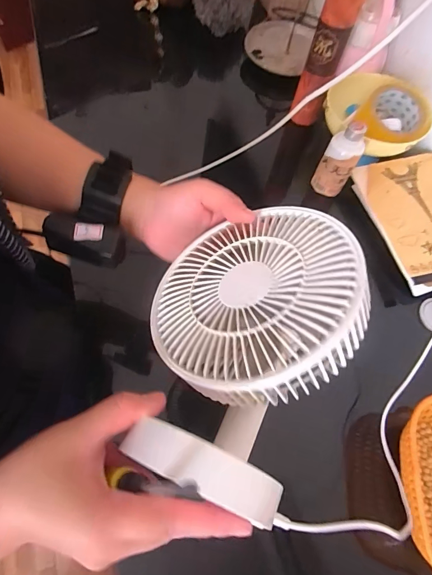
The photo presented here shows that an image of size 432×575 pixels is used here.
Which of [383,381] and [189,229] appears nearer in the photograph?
[189,229]

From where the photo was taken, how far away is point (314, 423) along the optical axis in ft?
2.097

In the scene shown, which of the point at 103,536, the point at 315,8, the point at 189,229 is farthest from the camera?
the point at 315,8

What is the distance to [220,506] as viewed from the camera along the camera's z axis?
0.187m

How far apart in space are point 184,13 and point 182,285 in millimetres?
854

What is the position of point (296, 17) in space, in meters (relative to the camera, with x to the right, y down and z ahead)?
(0.171, -0.586, 0.812)

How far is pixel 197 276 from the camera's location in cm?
27.0

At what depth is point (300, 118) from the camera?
28.20 inches

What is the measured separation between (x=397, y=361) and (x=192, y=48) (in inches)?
33.84

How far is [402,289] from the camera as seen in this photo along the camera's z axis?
1.925 feet

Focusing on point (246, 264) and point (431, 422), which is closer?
point (246, 264)

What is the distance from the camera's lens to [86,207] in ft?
1.035

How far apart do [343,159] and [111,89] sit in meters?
0.819

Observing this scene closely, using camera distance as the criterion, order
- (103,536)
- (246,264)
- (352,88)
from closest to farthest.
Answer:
(103,536) < (246,264) < (352,88)

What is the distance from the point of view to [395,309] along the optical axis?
0.592 metres

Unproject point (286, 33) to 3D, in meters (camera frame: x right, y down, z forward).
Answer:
(0.151, -0.558, 0.820)

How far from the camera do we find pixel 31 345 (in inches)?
16.22

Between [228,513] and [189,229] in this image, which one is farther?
[189,229]

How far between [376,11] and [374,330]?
0.523 metres

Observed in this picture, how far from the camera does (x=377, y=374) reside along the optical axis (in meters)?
0.605

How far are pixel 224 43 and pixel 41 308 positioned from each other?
79.6cm

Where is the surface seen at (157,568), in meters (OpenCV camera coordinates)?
(-0.077, 0.363, 0.452)

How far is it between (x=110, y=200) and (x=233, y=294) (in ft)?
0.492
